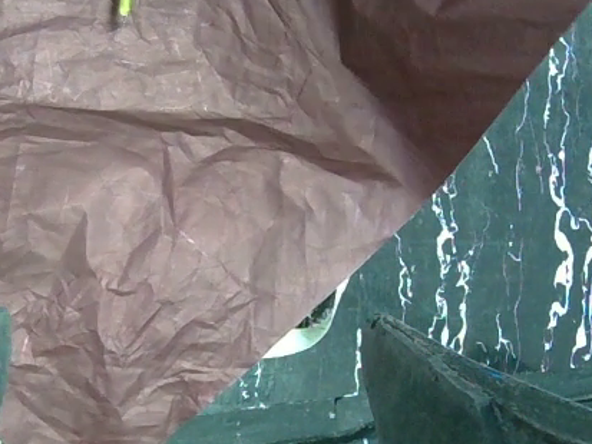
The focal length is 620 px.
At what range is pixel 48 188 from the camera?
298 millimetres

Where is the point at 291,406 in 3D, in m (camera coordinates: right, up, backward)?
(-0.004, -0.117, -0.394)

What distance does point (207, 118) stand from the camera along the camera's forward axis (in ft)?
1.153

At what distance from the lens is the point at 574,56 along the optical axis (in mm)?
553

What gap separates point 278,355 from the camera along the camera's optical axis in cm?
38.3

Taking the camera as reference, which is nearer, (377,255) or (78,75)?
(78,75)

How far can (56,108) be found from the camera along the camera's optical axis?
0.301 m

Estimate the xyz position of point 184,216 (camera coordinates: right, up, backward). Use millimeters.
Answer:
(-63, 3, -344)

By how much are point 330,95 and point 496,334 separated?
0.234m

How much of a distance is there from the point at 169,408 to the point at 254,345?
0.210 ft

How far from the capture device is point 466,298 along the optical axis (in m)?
0.481

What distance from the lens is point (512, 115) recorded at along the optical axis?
0.510 meters

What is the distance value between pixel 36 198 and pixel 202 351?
0.127 meters

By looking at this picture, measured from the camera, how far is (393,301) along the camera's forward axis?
1.438 ft

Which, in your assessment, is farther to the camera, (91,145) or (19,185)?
(91,145)

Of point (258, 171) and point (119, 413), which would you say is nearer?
point (119, 413)

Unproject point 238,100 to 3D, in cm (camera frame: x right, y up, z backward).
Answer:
(-3.5, 7.0, -36.3)

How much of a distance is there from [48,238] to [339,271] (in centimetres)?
18.3

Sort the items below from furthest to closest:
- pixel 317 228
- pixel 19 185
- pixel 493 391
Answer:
1. pixel 317 228
2. pixel 19 185
3. pixel 493 391

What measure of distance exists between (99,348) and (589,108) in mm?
458

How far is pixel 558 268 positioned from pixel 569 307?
37mm

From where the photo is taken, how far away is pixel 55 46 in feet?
0.985

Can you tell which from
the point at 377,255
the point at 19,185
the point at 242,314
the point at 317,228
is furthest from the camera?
the point at 377,255
